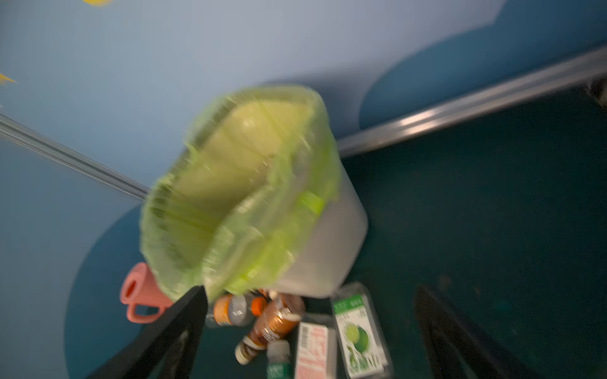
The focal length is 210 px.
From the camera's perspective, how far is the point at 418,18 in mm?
316

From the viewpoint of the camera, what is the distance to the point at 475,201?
14.78 inches

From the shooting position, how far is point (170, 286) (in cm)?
19.7

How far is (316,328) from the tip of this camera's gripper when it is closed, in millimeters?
326

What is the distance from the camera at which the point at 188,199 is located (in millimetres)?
352

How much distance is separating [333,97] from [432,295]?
400 mm

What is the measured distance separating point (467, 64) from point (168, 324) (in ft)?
1.616

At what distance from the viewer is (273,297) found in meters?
0.421

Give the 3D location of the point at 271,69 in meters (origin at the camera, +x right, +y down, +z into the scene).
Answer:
(-0.062, -0.182, 0.392)

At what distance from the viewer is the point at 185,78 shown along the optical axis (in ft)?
1.358

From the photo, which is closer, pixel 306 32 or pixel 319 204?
pixel 319 204

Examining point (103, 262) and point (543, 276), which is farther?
point (103, 262)

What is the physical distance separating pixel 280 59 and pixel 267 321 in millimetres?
445

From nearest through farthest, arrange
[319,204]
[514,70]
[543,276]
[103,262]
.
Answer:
1. [319,204]
2. [543,276]
3. [514,70]
4. [103,262]

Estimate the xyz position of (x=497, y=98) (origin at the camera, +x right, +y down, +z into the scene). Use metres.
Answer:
(0.337, -0.125, 0.372)

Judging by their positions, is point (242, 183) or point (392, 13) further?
point (242, 183)

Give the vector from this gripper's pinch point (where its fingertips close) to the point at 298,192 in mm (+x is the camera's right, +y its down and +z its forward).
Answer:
(-5, -34, 112)

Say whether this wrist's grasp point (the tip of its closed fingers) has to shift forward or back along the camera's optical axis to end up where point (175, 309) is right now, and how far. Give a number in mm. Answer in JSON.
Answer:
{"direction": "back", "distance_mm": 18}

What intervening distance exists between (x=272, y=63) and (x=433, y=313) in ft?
1.307

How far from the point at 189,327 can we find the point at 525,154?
0.525 metres

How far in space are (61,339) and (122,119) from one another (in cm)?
54.0

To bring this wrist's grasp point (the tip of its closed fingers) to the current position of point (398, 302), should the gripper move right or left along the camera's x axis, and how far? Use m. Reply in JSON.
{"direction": "right", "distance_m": 0.159}

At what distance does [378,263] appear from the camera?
0.404 metres

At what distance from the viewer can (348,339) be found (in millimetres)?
332

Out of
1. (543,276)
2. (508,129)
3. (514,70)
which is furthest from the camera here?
(508,129)

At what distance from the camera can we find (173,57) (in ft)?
1.255

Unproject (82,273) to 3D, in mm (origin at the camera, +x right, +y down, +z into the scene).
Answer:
(-618, 258, 589)
